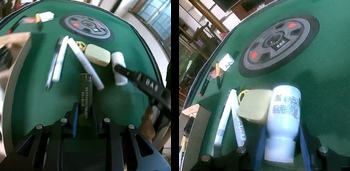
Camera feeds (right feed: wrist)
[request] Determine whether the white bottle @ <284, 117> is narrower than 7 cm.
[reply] yes
